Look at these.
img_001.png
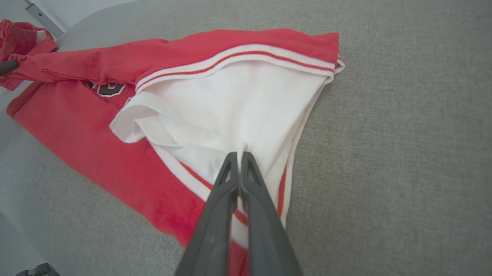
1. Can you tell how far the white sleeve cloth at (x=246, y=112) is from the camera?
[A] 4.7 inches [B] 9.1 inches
A
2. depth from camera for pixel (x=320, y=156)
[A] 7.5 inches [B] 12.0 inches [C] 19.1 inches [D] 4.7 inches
D
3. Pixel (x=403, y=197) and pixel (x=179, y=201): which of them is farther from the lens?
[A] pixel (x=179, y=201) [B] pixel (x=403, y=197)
A
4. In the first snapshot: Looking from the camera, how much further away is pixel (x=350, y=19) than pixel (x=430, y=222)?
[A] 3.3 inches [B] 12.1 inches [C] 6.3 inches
A
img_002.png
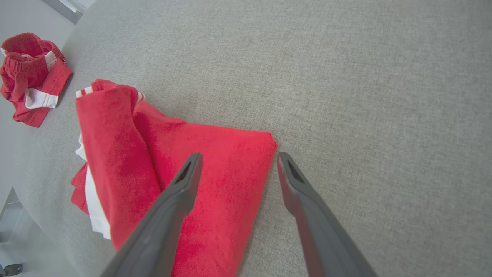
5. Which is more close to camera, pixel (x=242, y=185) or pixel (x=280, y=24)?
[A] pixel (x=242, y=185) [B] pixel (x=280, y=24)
A
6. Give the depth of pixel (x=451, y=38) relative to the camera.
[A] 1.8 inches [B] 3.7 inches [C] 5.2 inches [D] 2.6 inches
C
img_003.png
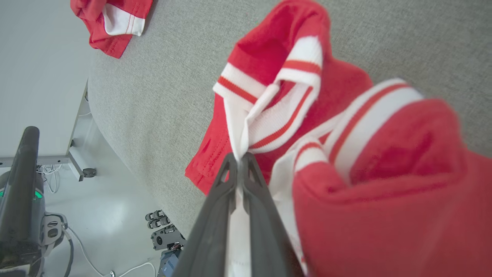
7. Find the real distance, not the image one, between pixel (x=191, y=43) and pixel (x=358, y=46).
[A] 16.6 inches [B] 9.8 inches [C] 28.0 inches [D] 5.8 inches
D
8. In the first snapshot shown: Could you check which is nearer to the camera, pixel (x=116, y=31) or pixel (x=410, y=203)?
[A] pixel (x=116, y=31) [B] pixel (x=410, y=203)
B
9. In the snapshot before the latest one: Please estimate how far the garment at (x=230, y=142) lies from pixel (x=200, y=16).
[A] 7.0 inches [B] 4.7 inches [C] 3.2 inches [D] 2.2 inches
A
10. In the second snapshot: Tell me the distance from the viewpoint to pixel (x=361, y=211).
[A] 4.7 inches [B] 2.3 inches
A
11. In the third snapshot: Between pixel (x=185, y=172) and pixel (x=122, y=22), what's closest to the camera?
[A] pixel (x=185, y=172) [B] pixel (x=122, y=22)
A
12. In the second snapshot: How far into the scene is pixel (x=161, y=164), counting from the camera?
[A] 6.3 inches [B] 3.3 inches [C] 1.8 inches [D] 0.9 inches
A
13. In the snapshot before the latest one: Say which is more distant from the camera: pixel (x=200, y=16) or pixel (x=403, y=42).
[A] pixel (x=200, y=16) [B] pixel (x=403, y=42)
A
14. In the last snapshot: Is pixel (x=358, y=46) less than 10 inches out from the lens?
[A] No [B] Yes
B
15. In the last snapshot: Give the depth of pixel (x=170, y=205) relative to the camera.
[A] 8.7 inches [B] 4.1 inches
A
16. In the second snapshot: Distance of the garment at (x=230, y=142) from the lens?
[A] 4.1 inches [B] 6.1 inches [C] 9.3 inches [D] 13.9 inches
B
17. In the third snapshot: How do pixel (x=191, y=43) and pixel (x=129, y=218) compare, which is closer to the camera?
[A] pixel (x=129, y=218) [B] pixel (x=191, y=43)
B
